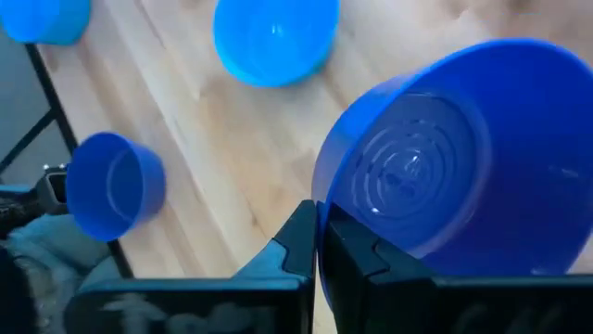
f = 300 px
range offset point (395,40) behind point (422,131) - 13.6 cm
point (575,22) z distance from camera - 22.5 cm
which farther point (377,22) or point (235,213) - point (235,213)
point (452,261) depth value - 14.2 cm
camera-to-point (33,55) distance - 44.7 cm
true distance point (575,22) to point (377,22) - 14.6 cm
